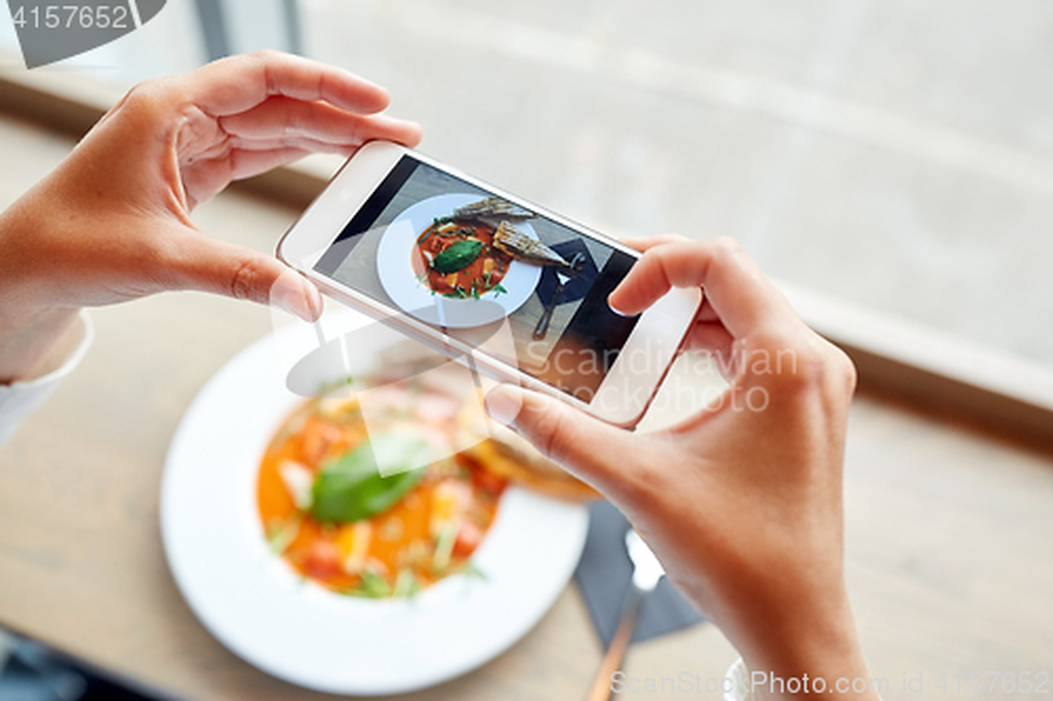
Query: Of the surface at (936, 432) and the surface at (527, 306), which sits deeper in the scene?
Result: the surface at (936, 432)
Query: how far away is the white smartphone at (489, 281) from the surface at (936, 432)
A rough figure will do. Say it as you would aloud.
Result: twenty-two centimetres
Query: Is it the case that the surface at (302, 108) is closer to the camera than the surface at (795, 525)? (yes/no)
Result: no
